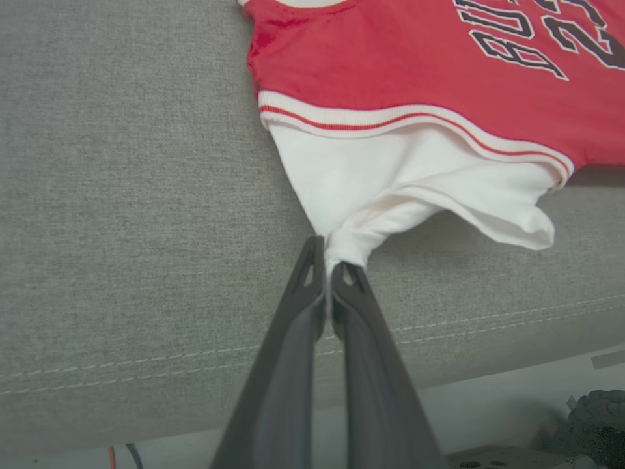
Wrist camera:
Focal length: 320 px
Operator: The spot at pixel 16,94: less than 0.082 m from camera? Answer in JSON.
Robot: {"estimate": false}
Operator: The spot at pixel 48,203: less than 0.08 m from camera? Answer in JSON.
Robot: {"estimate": false}
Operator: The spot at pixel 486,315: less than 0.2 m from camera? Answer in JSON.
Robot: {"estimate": true}
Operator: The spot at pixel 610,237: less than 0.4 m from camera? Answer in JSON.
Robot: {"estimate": true}
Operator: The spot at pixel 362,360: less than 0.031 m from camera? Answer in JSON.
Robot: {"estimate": false}
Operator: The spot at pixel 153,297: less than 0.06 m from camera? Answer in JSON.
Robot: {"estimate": false}
